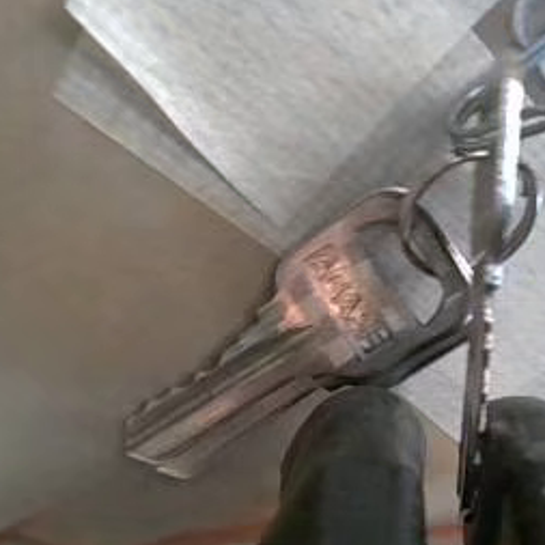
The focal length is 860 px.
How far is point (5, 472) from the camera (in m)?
0.104
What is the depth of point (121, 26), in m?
0.082
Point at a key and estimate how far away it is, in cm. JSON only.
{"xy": [352, 317], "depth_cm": 10.8}
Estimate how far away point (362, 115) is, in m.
0.097
